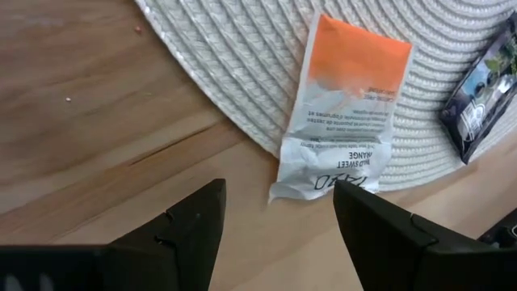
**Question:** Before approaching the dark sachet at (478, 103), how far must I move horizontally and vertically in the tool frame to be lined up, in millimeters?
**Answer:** right 124 millimeters and up 27 millimeters

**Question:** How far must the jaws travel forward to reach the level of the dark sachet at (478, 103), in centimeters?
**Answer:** 6.3 centimeters

